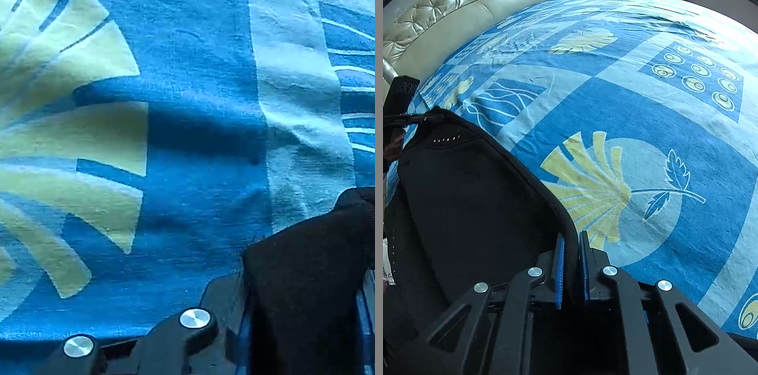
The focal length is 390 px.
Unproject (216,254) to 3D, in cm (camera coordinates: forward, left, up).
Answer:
(12.7, -0.9, -2.2)

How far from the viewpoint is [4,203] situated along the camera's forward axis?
0.11 meters

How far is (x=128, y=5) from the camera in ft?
0.47

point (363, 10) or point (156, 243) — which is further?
point (363, 10)

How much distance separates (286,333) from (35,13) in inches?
5.41

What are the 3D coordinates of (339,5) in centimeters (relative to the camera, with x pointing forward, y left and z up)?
(18.1, -7.8, 9.9)

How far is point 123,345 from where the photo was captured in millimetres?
86

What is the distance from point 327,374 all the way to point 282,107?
0.333 feet

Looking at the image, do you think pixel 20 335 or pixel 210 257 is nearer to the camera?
pixel 20 335

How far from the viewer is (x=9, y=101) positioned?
0.12 metres

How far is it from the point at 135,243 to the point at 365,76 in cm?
13.6

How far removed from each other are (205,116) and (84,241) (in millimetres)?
61

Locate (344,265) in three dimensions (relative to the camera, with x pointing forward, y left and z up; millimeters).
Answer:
(102, -43, -23)

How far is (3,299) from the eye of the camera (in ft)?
0.34

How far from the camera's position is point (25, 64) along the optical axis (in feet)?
0.41

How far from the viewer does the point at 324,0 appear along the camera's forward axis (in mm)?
178

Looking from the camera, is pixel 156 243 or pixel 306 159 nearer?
pixel 156 243

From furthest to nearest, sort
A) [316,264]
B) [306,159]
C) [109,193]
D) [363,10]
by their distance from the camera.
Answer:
[363,10]
[306,159]
[109,193]
[316,264]

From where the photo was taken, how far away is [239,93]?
5.75 inches

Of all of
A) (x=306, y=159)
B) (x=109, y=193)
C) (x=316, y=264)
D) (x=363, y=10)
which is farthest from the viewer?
(x=363, y=10)

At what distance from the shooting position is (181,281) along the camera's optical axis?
0.397 feet

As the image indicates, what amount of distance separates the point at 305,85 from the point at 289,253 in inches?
3.34
